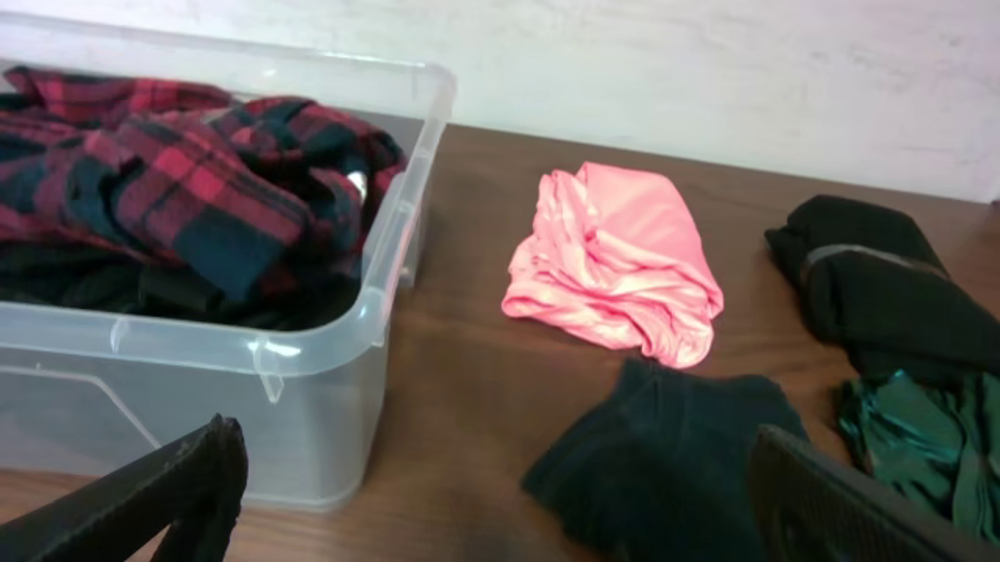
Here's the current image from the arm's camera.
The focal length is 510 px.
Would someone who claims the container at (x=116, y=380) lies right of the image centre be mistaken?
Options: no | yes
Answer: yes
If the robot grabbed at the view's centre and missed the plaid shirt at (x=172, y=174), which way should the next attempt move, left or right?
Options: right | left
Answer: left
